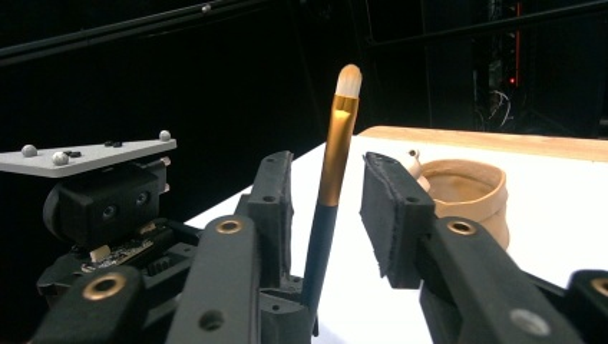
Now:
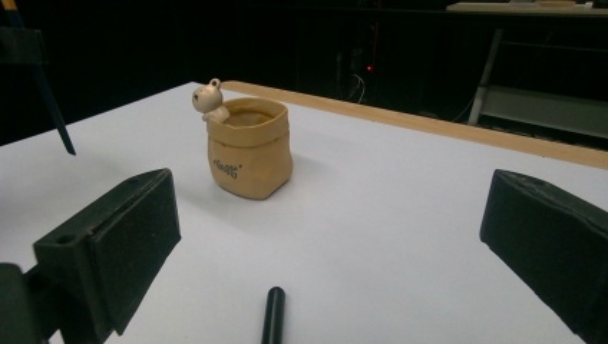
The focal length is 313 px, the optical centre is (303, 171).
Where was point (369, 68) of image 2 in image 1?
[512, 80]
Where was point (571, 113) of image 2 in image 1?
out of view
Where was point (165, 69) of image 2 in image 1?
[300, 119]
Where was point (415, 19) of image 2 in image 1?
[591, 13]
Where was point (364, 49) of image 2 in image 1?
[504, 61]
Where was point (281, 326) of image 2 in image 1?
out of view
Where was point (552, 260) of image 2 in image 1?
on the gripper
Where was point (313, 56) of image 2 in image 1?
[445, 81]
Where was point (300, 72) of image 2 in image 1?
[432, 100]
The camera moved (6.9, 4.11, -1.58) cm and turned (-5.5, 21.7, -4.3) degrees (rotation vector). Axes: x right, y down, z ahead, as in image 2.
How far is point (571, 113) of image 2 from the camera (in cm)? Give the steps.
In image 1: out of view, so can't triangulate
Depth by eye: about 132.2 cm
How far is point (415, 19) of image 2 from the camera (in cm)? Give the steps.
In image 1: (591, 13)
Lens distortion: small
Corrected for the turn = (591, 13) rotated by (5.5, -21.7, 4.3) degrees = (439, 29)
Parallax in x = 439 - 415 = 24 px
Pixels from centre = 439 - 303 = 136 px
Depth = (focal length * move right - pixels from centre * move ahead) / parallax = (313 * 6.9 - 136 * (-1.58)) / 24 = (2159.7 - (-214.88)) / 24 = 2374.58 / 24 = 98.9 cm
